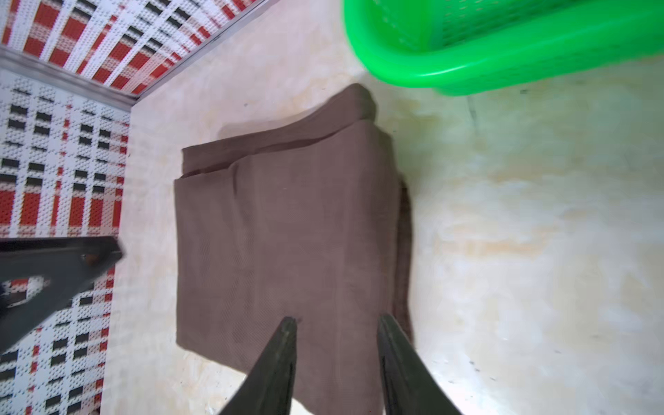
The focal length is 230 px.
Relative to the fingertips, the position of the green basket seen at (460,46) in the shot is higher.
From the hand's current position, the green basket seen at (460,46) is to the right.
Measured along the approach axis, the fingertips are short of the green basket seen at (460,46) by 72 millimeters.
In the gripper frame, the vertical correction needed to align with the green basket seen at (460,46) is 102 millimeters up.
